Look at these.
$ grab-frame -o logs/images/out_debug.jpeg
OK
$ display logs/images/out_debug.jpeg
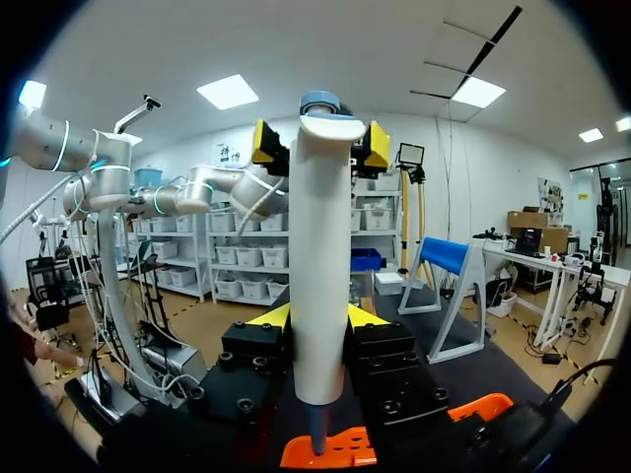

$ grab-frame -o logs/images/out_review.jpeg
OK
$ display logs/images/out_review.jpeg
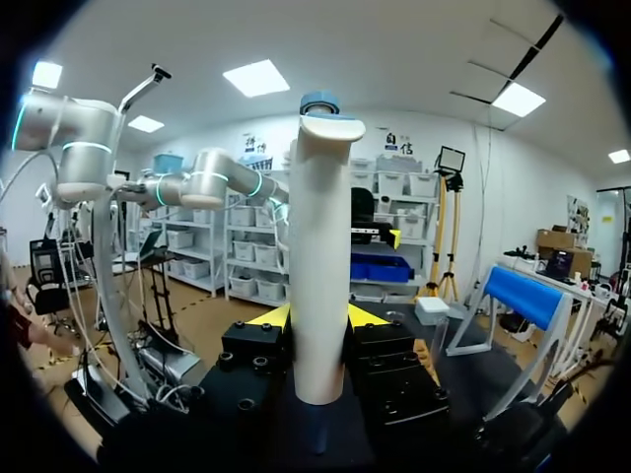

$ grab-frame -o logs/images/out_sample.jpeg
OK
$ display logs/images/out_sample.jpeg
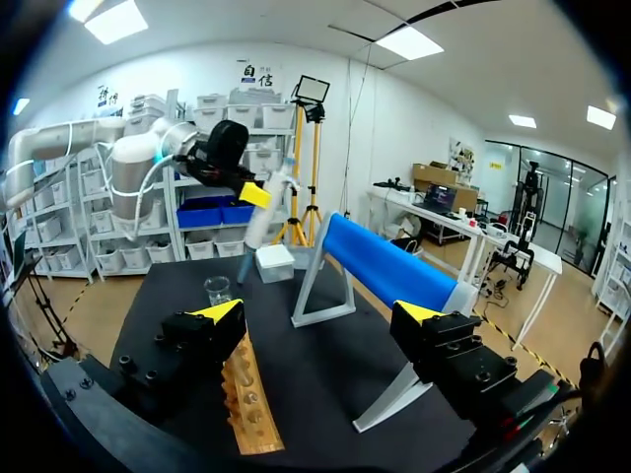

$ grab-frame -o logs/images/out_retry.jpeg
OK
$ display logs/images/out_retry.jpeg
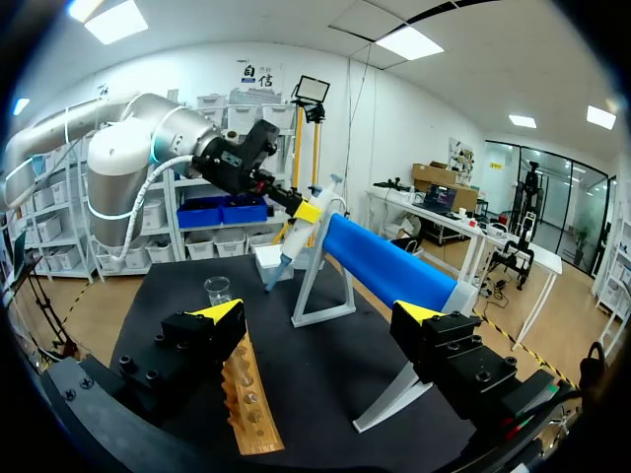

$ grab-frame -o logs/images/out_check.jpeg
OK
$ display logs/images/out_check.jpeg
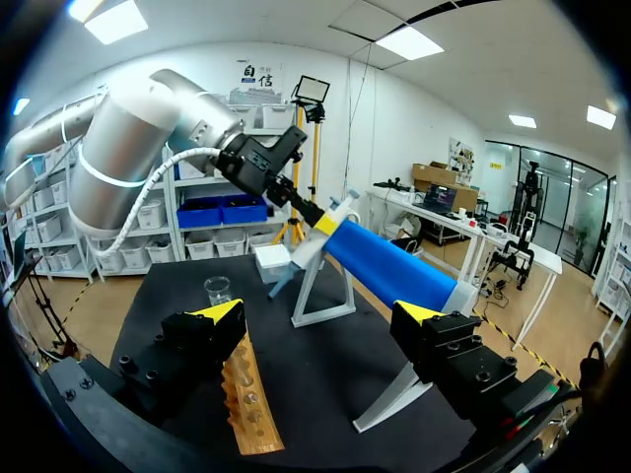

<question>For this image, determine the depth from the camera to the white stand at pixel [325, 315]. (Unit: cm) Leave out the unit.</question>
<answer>47</answer>
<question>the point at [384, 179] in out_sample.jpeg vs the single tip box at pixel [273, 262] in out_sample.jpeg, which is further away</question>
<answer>point at [384, 179] in out_sample.jpeg</answer>
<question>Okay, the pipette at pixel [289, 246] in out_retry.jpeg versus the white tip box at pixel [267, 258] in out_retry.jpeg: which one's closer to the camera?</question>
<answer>pipette</answer>
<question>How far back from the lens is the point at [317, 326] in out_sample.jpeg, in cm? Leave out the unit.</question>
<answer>45</answer>
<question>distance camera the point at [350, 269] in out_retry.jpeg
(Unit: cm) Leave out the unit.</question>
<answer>31</answer>
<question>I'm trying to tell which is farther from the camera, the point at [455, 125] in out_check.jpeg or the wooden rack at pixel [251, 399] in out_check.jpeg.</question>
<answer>point at [455, 125] in out_check.jpeg</answer>
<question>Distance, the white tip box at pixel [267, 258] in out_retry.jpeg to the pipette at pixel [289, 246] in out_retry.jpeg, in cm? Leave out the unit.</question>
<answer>33</answer>
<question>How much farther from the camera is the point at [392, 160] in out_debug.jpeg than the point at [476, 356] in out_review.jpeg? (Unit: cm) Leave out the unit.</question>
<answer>219</answer>
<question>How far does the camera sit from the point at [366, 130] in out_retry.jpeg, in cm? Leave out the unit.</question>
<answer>257</answer>
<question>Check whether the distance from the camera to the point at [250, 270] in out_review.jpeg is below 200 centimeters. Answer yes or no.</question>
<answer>No.</answer>
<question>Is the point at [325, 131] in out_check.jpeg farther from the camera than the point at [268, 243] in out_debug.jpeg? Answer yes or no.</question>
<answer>No.</answer>
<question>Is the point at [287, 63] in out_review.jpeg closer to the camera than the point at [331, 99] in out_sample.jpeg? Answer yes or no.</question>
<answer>Yes.</answer>
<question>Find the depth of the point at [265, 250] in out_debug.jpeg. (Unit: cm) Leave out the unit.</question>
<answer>229</answer>
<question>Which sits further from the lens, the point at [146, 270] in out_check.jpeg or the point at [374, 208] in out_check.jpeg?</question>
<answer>point at [374, 208] in out_check.jpeg</answer>
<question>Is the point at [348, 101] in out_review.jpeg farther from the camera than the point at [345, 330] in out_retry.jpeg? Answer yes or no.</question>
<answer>Yes.</answer>
